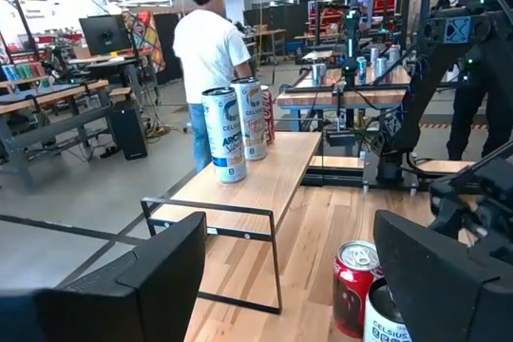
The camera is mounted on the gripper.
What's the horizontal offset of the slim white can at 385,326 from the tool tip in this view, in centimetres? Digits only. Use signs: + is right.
+9.6
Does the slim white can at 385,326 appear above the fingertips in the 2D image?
no
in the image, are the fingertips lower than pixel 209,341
no
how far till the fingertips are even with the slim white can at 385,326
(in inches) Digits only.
4.3
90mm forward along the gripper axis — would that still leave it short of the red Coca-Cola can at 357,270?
yes
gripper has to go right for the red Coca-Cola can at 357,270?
yes
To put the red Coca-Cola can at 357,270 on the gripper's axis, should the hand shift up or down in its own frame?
down
